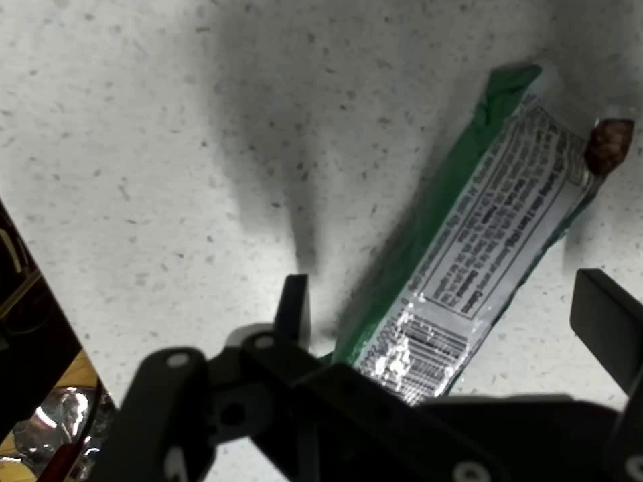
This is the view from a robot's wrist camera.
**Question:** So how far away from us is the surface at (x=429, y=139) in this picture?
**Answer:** approx. 0.153 m

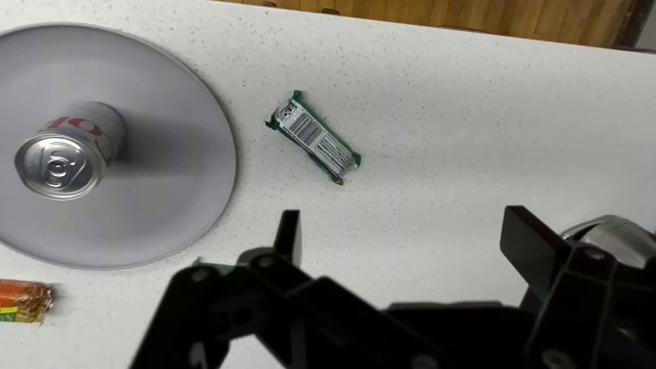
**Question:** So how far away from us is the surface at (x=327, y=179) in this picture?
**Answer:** approx. 0.481 m

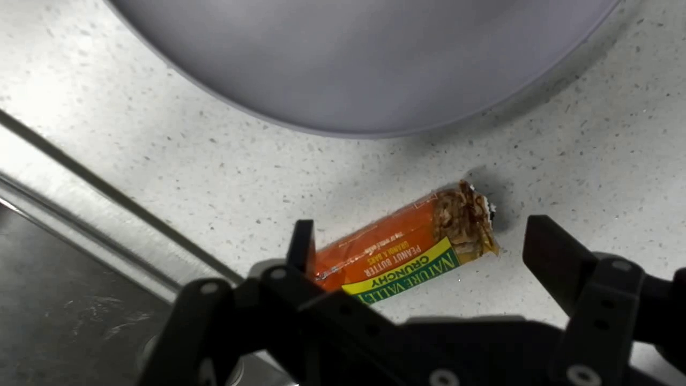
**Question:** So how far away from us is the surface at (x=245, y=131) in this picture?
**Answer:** approx. 0.208 m

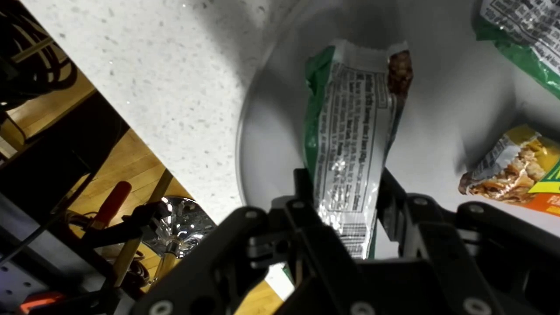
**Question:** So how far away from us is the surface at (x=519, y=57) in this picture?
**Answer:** approx. 0.145 m

